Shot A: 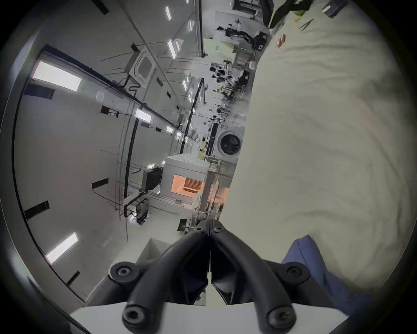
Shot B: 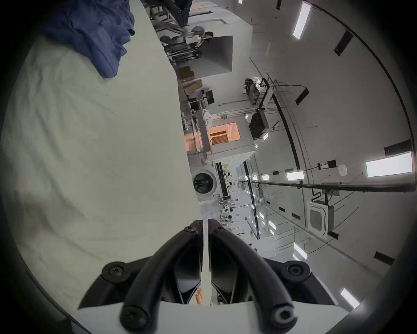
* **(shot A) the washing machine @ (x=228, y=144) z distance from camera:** 2.21 meters
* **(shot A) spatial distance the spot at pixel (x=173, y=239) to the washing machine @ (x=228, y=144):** 5.07 meters
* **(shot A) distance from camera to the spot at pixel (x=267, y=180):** 0.45 meters
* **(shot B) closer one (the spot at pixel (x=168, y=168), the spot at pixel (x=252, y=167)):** the spot at pixel (x=168, y=168)
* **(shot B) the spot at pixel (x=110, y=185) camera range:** 0.22 meters
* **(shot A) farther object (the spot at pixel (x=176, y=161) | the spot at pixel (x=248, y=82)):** the spot at pixel (x=176, y=161)
